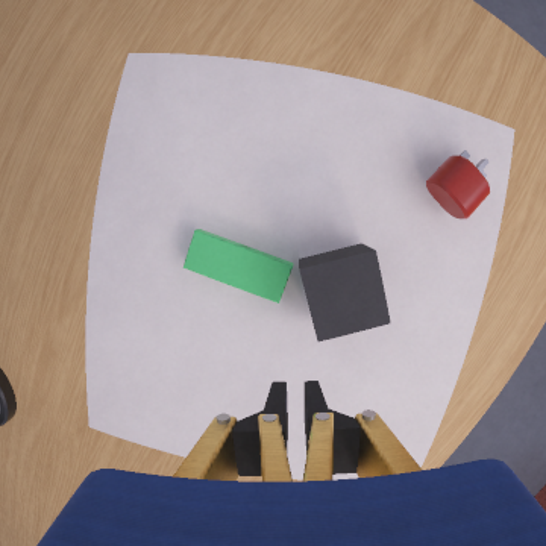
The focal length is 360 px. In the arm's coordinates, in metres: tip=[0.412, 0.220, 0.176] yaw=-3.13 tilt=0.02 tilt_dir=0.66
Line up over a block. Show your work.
Block: pixel (345, 291)
Going straight down, the gripper lands at: (296, 308)
Gap right in the image ≈ 0.032 m
Gap up in the image ≈ 0.025 m
Image right, in the arm's axes = (cos(yaw), sin(yaw)) = (cos(-3.13), sin(-3.13)) = (-1.000, -0.012)
Image up, in the arm's axes = (-sin(yaw), cos(yaw)) = (0.012, -1.000)
Move = gap right × image right + gap up × image up = 0.032 × (-1.000, -0.012) + 0.025 × (0.012, -1.000) = (-0.032, -0.025) m
Target = tip + move = (0.412, 0.220) + (-0.032, -0.025) = (0.380, 0.195) m
Length of the move = √((-0.032)² + (-0.025)²) = 0.041 m
Lined up to begin with (within 0.02 m)? 0.041 ≥ 0.02, so no
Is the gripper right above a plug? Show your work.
Plug: pixel (460, 185)
Going straight down, the gripper lands at: (296, 308)
Gap right in the image ≈ 0.121 m
Gap up in the image ≈ 0.096 m
Image right, in the arm's axes = (cos(yaw), sin(yaw)) = (cos(-3.13), sin(-3.13)) = (-1.000, -0.012)
Image up, in the arm's axes = (-sin(yaw), cos(yaw)) = (0.012, -1.000)
Move = gap right × image right + gap up × image up = 0.121 × (-1.000, -0.012) + 0.096 × (0.012, -1.000) = (-0.120, -0.097) m
Target = tip + move = (0.412, 0.220) + (-0.120, -0.097) = (0.292, 0.123) m
Length of the move = √((-0.120)² + (-0.097)²) = 0.154 m
Lined up (within 0.02 m)? 0.154 ≥ 0.02, so no
